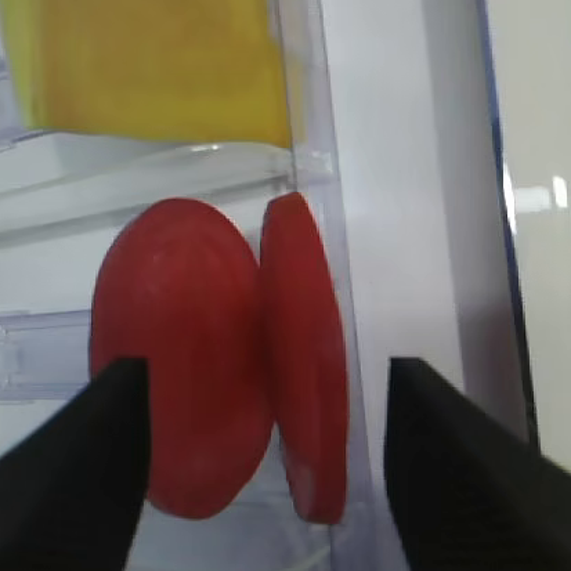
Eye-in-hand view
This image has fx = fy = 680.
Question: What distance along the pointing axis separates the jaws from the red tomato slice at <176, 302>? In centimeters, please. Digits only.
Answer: 6.0

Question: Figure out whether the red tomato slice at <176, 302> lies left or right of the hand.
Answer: left

